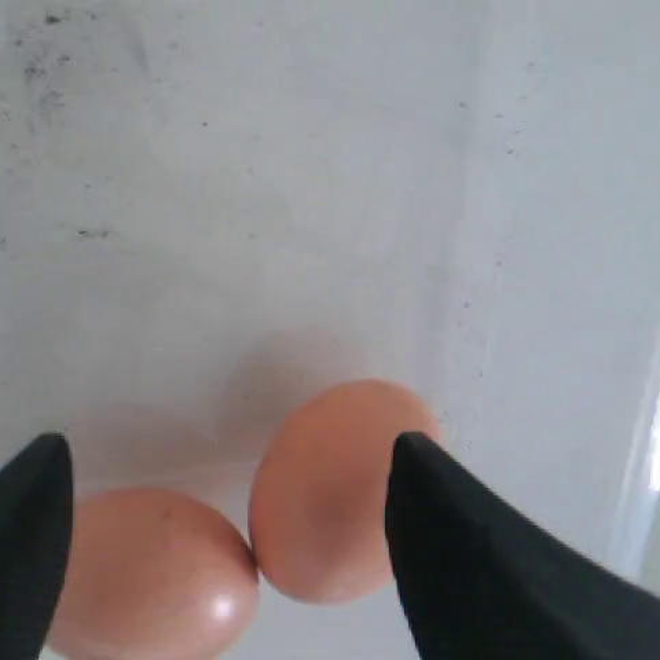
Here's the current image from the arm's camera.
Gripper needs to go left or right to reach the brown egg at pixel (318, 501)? right
